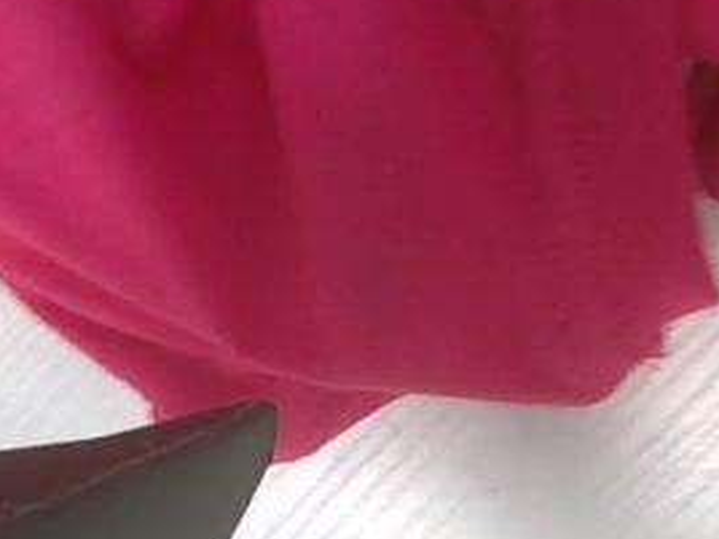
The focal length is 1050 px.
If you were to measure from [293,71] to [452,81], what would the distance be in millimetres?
24

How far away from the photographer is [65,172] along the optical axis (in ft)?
0.538

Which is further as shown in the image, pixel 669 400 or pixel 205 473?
pixel 669 400

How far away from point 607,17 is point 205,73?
0.062 metres

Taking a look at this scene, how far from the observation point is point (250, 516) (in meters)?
0.219

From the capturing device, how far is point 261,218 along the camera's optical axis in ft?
0.548

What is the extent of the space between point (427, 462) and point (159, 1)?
0.352 feet

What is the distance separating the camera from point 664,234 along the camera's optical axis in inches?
6.52

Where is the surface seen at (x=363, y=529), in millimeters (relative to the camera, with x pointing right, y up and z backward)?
(2, -56, -219)

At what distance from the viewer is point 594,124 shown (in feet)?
0.525

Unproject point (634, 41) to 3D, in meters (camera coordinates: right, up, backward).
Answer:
(0.043, 0.036, -0.156)

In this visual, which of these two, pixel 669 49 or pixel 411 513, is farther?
pixel 411 513

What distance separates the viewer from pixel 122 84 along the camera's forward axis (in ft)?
0.526

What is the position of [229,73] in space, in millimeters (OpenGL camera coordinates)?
(-19, 30, -163)

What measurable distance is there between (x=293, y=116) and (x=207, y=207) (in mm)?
20

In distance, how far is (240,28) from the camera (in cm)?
16.2

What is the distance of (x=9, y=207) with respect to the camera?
6.72 inches

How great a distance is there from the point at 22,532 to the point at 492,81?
94 millimetres

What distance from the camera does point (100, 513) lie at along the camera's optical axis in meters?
0.103

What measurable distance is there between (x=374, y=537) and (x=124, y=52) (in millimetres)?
114

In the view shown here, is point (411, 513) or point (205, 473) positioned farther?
point (411, 513)
